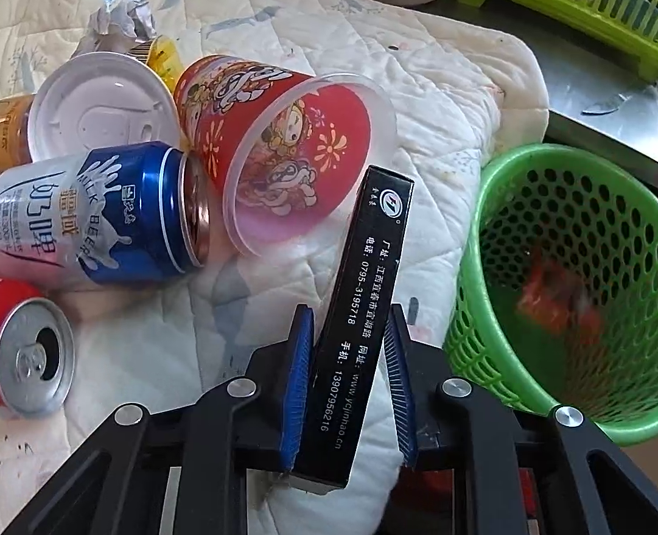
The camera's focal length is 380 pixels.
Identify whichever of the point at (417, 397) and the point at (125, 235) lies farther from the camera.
point at (125, 235)
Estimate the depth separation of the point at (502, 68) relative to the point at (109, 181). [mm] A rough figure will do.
146
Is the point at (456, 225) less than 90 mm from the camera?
nope
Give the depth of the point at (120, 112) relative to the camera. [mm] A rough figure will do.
173
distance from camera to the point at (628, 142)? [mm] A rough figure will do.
267
